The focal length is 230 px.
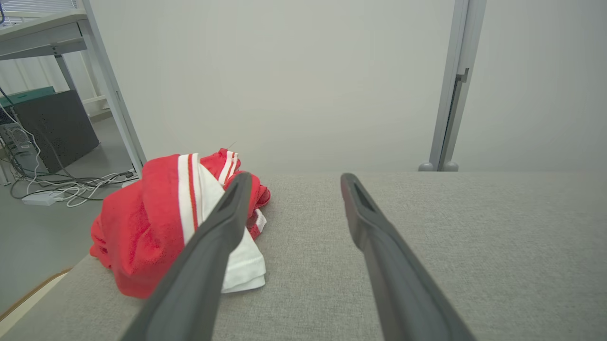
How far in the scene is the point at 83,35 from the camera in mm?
764

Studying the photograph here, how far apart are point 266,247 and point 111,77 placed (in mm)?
838

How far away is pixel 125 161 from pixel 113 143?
0.506 metres

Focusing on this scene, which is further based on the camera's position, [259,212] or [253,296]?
[259,212]

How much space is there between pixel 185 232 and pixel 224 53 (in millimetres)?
594

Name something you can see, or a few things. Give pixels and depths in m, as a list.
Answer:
- dark box (52, 128): 1.411 m
- garment (156, 223): 0.178 m
- metal frame leg (114, 89): 0.757 m

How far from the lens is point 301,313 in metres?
0.204

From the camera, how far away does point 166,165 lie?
0.678 feet

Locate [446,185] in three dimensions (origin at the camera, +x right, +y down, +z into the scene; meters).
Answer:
(0.228, 0.034, 0.366)

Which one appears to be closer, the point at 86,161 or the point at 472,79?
the point at 472,79

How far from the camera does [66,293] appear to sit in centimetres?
24.9

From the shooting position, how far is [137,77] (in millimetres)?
711

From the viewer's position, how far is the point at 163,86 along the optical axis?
71.3 centimetres

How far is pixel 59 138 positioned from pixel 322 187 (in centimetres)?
196.0

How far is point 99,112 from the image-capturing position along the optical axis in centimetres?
262.2

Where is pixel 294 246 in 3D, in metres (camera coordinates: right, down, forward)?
(-0.010, 0.096, 0.272)

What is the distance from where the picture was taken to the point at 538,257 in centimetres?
22.5

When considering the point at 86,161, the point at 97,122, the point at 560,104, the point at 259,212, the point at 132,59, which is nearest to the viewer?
the point at 259,212
